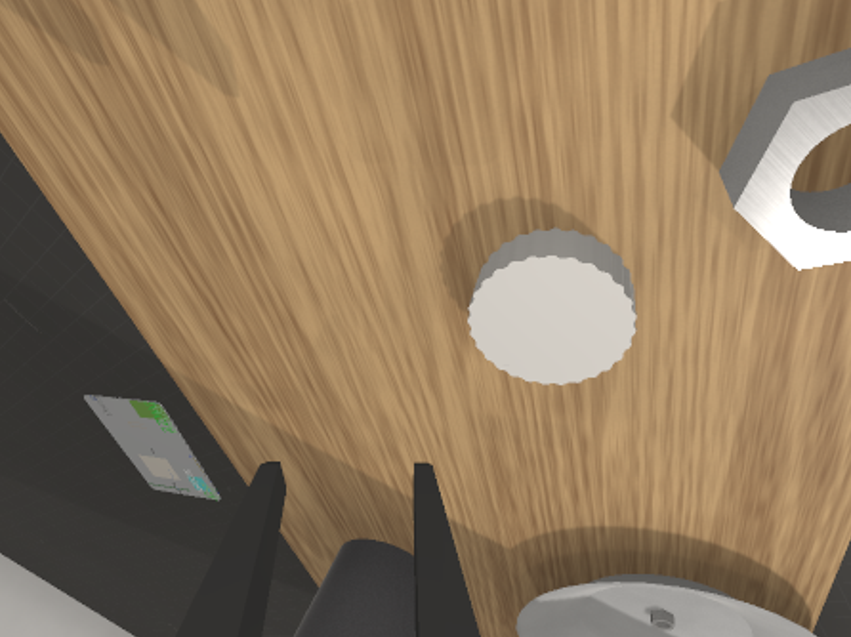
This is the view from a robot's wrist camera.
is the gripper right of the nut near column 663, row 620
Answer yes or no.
No
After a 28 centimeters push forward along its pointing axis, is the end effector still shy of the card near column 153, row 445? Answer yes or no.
No
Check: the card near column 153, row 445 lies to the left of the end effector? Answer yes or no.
Yes
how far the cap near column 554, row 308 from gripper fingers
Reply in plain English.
That's about 8.0 centimeters.
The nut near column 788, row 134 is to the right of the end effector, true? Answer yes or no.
Yes
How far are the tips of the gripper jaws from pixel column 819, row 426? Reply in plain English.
Approximately 15.9 centimeters.
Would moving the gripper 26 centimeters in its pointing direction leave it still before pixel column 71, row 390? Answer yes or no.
No
